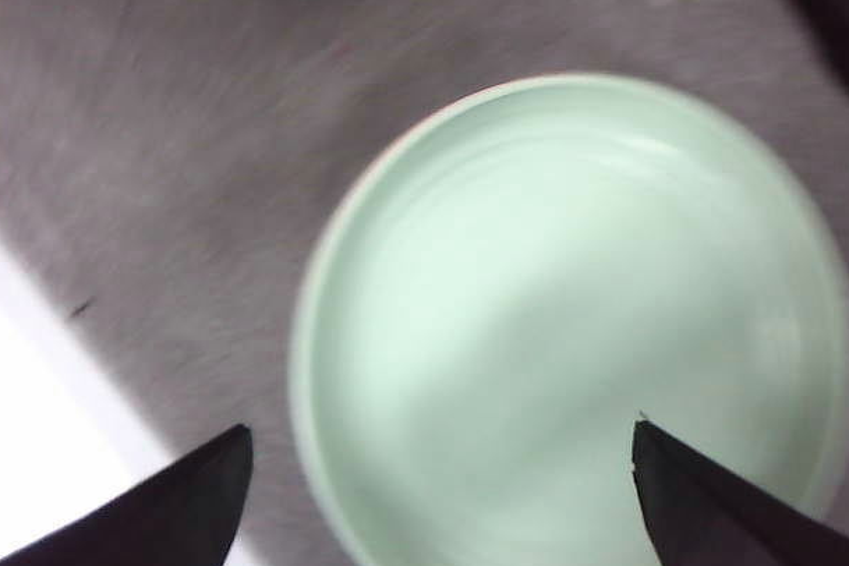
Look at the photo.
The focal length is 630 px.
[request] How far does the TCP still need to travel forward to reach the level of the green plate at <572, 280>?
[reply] 134 millimetres more.
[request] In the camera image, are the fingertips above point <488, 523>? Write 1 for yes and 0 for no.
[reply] 1.
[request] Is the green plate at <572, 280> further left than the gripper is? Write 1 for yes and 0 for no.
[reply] 0
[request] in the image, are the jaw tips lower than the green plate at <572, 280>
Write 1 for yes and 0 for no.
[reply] 1.
